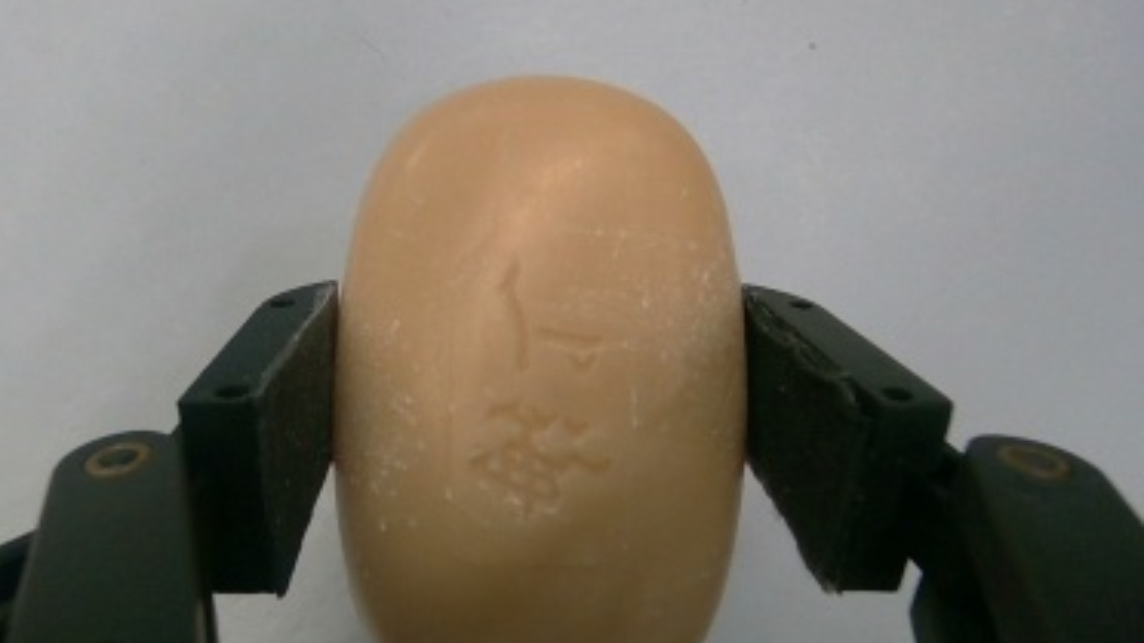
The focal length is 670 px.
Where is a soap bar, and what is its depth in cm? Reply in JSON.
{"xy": [539, 413], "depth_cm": 7.8}
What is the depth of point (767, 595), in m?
0.14
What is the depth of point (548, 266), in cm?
7.9
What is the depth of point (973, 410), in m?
0.15
